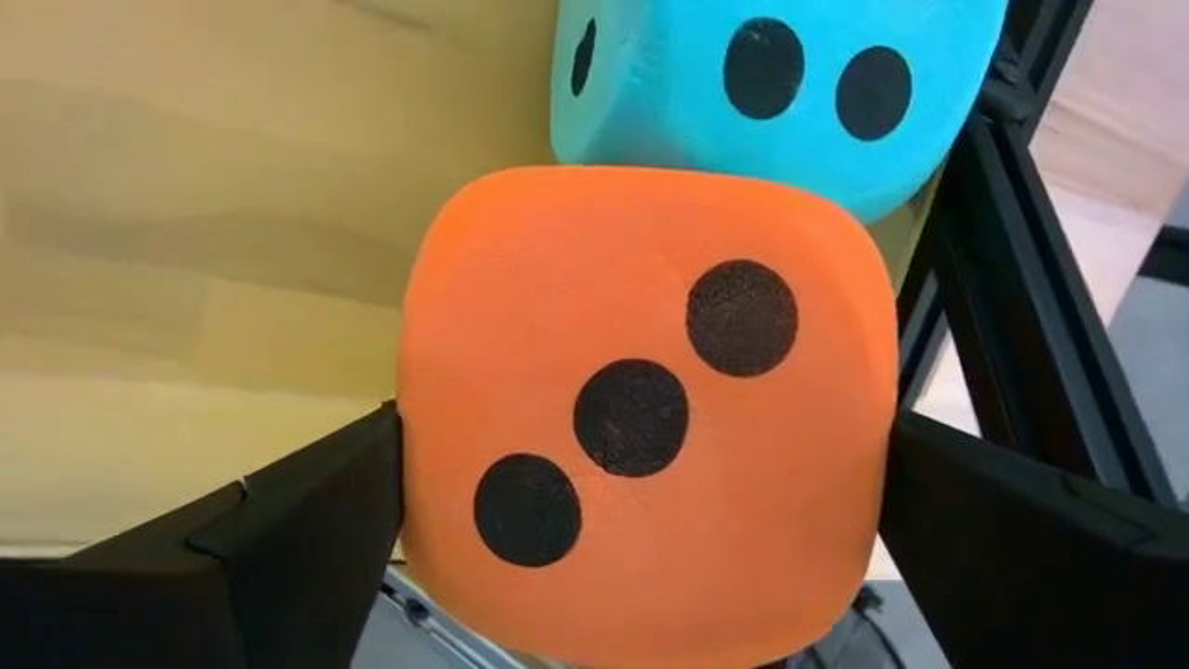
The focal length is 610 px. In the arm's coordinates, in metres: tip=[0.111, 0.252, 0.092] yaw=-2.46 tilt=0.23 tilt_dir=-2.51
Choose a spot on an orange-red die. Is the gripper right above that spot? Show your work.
Orange-red die: at (641, 400)
Where the gripper would land: (651, 433)
Gap right in the image ≈ -0.006 m
Gap up in the image ≈ 0.014 m
Image right, in the arm's axes = (cos(yaw), sin(yaw)) = (cos(-2.46), sin(-2.46)) = (-0.777, -0.630)
Image up, in the arm's axes = (-sin(yaw), cos(yaw)) = (0.630, -0.777)
Move = gap right * image right + gap up * image up = -0.006 * (-0.777, -0.630) + 0.014 * (0.630, -0.777) = (0.013, -0.007) m
New position = tip + move = (0.111, 0.252) + (0.013, -0.007) = (0.124, 0.245) m
Distance to move = sqrt(0.013^2 + (-0.007)^2) = 0.015 m
Lined up (within 0.02 m)? 0.015 < 0.02, so yes
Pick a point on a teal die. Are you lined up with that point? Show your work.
Teal die: at (799, 86)
Where the gripper would land: (651, 433)
Gap right in the image ≈ 0.034 m
Gap up in the image ≈ 0.059 m
Image right, in the arm's axes = (cos(yaw), sin(yaw)) = (cos(-2.46), sin(-2.46)) = (-0.777, -0.630)
Image up, in the arm's axes = (-sin(yaw), cos(yaw)) = (0.630, -0.777)
Move = gap right * image right + gap up * image up = 0.034 * (-0.777, -0.630) + 0.059 * (0.630, -0.777) = (0.011, -0.067) m
New position = tip + move = (0.111, 0.252) + (0.011, -0.067) = (0.122, 0.185) m
Distance to move = sqrt(0.011^2 + (-0.067)^2) = 0.068 m
Lined up (within 0.02 m)? 0.068 >= 0.02, so no
